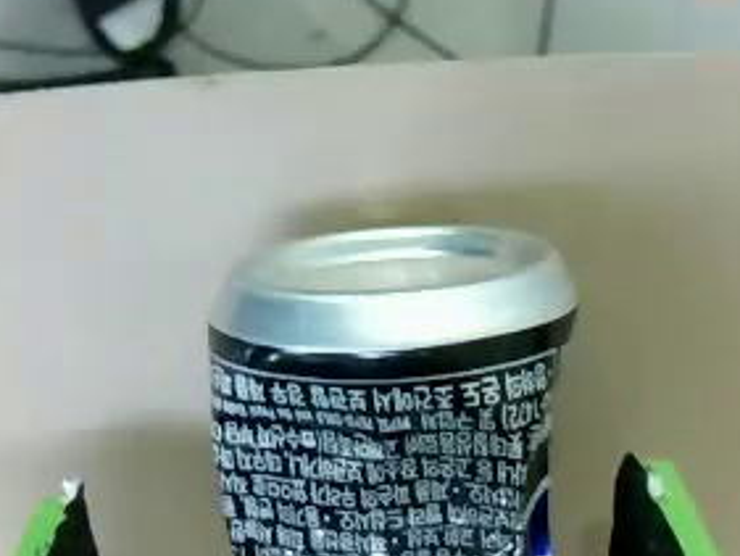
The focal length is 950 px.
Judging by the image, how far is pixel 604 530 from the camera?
0.168 m

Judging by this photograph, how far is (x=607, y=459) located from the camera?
16.6cm

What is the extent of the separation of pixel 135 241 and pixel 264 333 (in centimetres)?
5.2

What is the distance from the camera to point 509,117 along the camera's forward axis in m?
0.154

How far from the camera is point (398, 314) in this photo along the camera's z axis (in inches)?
4.46

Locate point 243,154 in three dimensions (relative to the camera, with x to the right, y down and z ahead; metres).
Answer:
(-0.021, -0.020, 0.157)

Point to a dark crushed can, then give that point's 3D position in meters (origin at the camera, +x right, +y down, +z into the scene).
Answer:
(383, 499), at (0.002, 0.027, 0.116)

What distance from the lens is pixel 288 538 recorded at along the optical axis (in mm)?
119

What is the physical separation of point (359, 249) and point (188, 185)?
4.1 cm

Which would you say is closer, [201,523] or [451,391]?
[451,391]

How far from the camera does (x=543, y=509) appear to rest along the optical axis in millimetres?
120

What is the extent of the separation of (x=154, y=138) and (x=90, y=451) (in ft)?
0.190

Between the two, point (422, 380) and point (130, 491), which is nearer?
point (422, 380)

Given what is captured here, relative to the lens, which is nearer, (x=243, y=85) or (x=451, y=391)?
(x=451, y=391)

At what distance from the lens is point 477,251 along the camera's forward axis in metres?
0.126

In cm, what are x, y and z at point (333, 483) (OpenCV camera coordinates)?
(-0.4, 2.5, 11.6)

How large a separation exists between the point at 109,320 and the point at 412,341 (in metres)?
0.071

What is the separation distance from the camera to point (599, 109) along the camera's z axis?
0.504 feet
